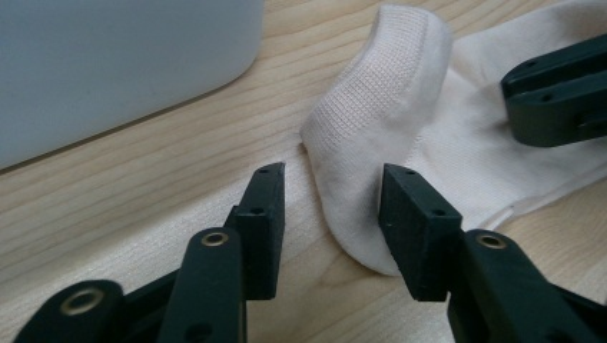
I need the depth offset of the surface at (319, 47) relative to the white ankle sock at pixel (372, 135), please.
It's 0.047 meters farther away.
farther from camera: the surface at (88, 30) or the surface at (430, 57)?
Probably the surface at (430, 57).
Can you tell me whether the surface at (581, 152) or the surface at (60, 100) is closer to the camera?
The surface at (60, 100) is nearer the lens.
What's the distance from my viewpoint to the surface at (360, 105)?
The depth is 0.110 meters.
